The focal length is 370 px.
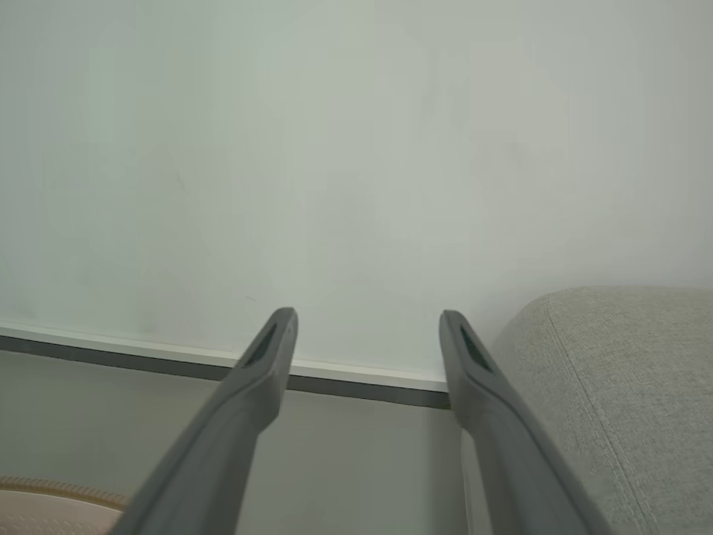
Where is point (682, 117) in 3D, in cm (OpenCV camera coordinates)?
(34.6, -16.1, 36.8)

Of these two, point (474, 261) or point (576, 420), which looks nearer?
point (576, 420)

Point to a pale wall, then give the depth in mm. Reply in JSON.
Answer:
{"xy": [344, 149], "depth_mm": 446}

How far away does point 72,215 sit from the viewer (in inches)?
21.71

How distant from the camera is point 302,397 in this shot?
634 millimetres

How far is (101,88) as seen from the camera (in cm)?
45.9

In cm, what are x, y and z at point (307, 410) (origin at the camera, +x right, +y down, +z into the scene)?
(-8.5, 24.6, 61.1)

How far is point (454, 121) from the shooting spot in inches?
16.22

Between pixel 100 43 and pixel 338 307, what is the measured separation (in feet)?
1.419

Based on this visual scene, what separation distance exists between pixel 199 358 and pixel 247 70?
461 millimetres

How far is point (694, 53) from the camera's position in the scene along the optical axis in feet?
1.123

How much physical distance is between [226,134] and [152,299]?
12.39 inches

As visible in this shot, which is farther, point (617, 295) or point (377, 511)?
point (377, 511)

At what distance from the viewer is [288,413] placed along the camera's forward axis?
605mm

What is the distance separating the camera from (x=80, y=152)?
502 millimetres

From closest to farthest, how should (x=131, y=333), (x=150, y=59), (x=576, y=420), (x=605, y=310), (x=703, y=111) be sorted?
(x=576, y=420) → (x=605, y=310) → (x=703, y=111) → (x=150, y=59) → (x=131, y=333)

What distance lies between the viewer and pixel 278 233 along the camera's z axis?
51.1 centimetres

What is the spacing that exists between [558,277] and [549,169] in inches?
5.81
